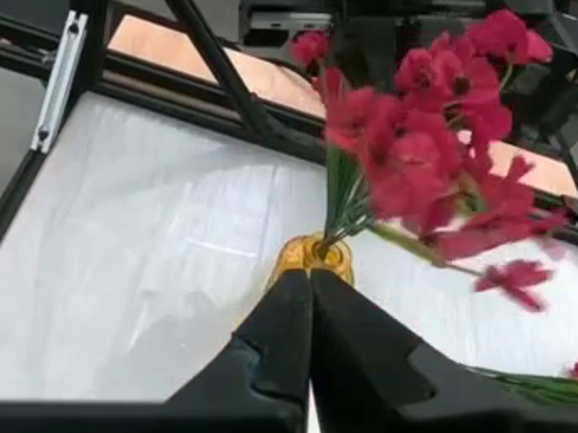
Relative to the camera, is pixel column 562, row 121 nearer than pixel column 545, row 304?
1. No
2. Yes
1

please estimate depth for pixel column 246, row 358
1. 140 millimetres
2. 291 millimetres
3. 67 millimetres
3

How much distance lies between pixel column 545, row 304 and pixel column 118, row 391, point to point?
1. 1060 millimetres
2. 2182 millimetres
3. 250 millimetres
4. 515 millimetres
4

What distance is pixel column 551, row 370 from the camera at?
1. 1359 millimetres
2. 624 millimetres
2

Report the point-to-point distance between pixel column 126, row 398 and pixel column 246, row 358.
1. 414 millimetres
2. 671 millimetres
3. 255 millimetres
4. 157 millimetres
1

quick q: pixel column 147, row 353 under 200 millimetres from the cam?
1. No
2. Yes
1

